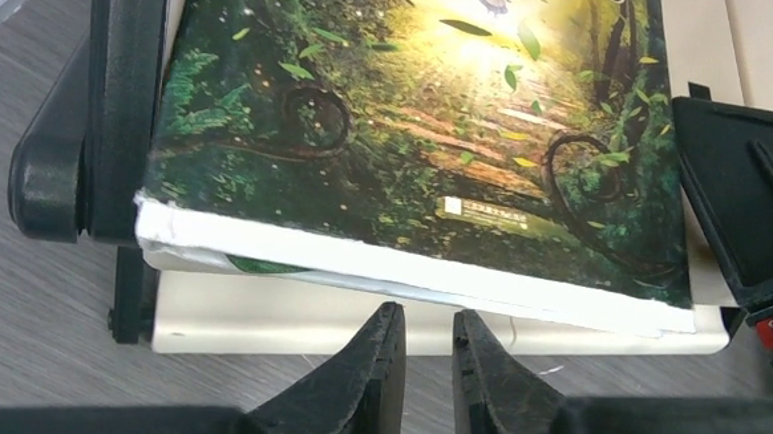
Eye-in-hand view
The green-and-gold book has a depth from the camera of 5.6 inches.
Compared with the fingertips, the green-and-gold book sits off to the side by 0.1 inches left.
